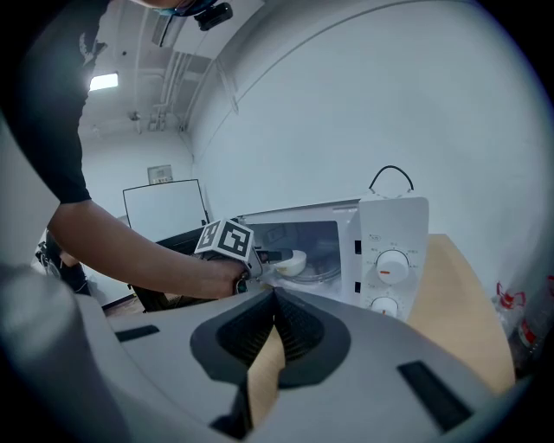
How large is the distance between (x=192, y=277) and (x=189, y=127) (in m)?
3.06

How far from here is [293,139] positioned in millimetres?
769

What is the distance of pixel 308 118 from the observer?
2.149 feet

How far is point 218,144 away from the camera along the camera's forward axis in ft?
4.55

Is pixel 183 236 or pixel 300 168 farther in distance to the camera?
pixel 300 168

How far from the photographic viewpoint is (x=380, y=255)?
13.0 centimetres

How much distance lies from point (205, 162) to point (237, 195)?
993 millimetres

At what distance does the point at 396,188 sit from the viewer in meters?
0.48

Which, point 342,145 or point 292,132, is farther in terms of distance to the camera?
point 292,132

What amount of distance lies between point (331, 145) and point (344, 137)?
0.08 meters

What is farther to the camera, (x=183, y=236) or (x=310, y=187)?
(x=310, y=187)

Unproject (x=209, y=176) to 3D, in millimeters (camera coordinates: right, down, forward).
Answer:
(-994, -686, 1760)

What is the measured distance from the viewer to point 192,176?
7.153ft

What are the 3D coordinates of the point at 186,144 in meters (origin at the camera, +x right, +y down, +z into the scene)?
(-1.773, -1.519, 2.045)

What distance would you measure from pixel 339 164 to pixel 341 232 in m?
0.60

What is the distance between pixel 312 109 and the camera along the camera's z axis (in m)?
0.62

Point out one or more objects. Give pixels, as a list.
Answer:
- glass turntable (322, 274)

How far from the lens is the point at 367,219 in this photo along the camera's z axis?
0.432ft
